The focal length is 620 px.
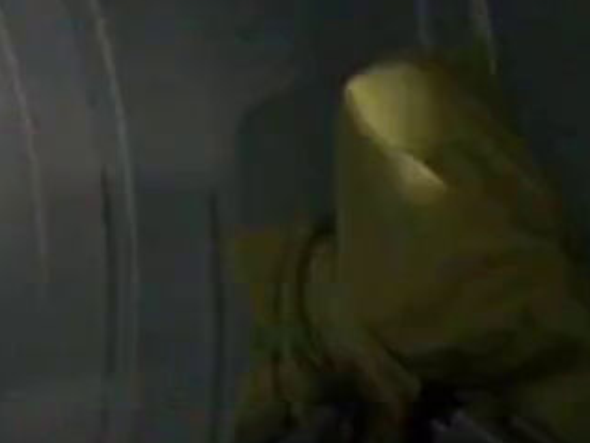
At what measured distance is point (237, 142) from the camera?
0.592ft

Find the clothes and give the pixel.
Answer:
(429, 276)

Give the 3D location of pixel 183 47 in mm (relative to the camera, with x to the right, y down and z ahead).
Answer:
(-32, -51, 183)

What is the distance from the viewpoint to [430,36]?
16.7 centimetres

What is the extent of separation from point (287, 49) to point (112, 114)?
5.7 centimetres

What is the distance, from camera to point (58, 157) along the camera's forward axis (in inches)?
7.71

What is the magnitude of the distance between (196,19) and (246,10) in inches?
0.60

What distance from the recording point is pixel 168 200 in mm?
187

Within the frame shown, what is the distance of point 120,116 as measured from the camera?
0.622 feet

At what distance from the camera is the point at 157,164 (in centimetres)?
18.7

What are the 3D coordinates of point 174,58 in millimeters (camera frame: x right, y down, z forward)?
(-35, -48, 184)

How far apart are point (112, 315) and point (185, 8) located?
94 millimetres

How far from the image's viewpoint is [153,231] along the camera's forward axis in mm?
188

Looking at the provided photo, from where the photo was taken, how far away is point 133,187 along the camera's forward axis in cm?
18.9

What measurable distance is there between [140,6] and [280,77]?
0.154ft
